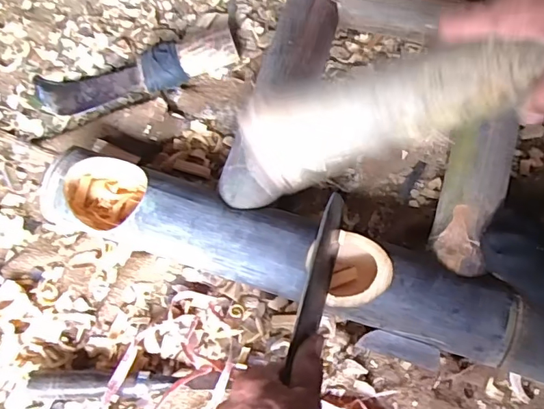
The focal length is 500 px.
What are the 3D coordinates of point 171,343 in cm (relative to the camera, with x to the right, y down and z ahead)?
(-9.7, 13.4, 48.7)

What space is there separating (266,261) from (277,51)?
0.22 m

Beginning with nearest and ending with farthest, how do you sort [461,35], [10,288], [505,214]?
[461,35] < [505,214] < [10,288]

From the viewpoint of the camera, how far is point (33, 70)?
0.58 metres

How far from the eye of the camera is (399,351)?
455 mm

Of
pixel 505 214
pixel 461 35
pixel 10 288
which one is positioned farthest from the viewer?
pixel 10 288

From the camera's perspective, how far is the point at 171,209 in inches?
17.84

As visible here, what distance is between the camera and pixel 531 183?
20.25 inches

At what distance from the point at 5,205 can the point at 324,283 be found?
34.9 cm

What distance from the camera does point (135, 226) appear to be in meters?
0.46

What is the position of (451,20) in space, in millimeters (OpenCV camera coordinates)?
(129, -132, 352)

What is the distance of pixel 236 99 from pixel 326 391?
1.054 feet

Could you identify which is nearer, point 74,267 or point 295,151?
point 295,151

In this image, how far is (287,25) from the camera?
51.1cm

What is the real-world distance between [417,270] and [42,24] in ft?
1.69

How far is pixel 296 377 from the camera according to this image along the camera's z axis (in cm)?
39.1

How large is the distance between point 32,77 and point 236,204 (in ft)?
1.01

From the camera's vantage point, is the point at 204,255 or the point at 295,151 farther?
the point at 204,255

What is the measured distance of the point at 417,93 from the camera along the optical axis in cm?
34.6

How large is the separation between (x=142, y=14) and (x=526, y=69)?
1.473ft

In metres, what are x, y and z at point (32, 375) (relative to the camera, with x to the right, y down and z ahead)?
(-0.216, 0.154, 0.459)

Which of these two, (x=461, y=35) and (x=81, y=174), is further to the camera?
(x=81, y=174)

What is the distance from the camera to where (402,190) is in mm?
529
